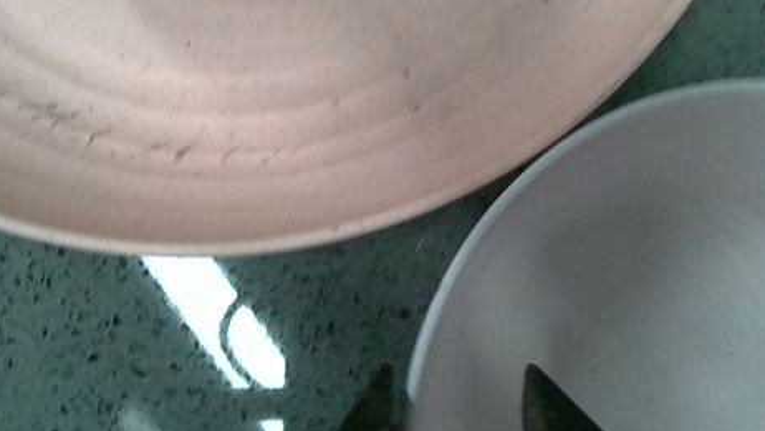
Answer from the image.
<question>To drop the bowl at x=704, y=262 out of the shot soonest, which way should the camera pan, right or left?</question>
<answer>Left</answer>
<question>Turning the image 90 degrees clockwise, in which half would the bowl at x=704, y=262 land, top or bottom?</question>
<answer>Bottom</answer>
